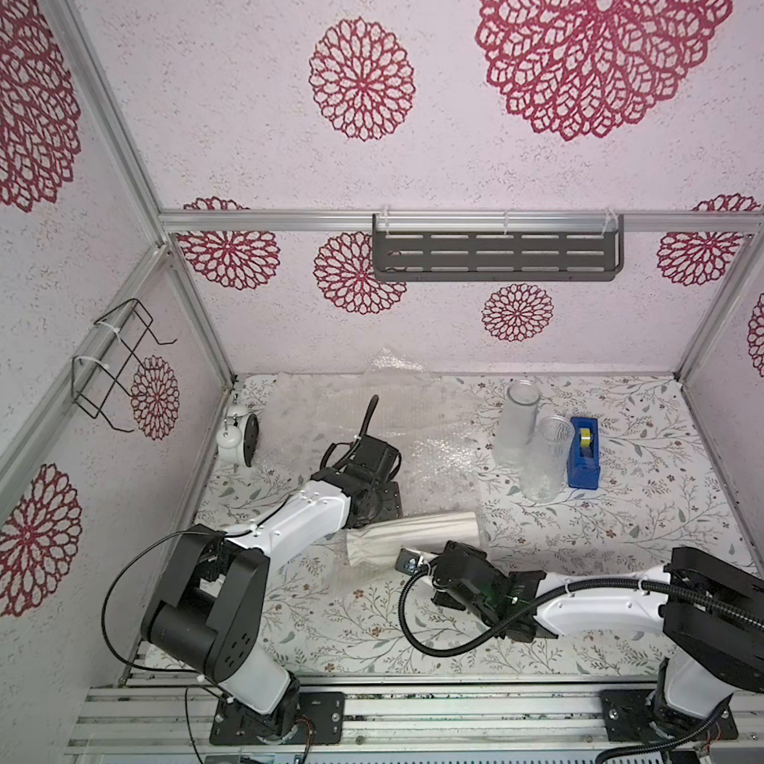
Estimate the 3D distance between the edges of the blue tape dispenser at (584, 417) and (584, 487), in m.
0.155
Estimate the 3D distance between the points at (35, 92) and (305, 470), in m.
0.736
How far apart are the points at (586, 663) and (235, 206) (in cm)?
105.4
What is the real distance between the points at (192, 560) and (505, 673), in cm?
56.4
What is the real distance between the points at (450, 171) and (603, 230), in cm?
31.9
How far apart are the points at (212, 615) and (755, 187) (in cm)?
113.4
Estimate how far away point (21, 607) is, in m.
0.654
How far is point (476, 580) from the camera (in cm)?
63.3
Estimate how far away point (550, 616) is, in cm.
58.1
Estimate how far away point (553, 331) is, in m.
1.190
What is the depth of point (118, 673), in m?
0.846
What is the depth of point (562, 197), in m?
0.934
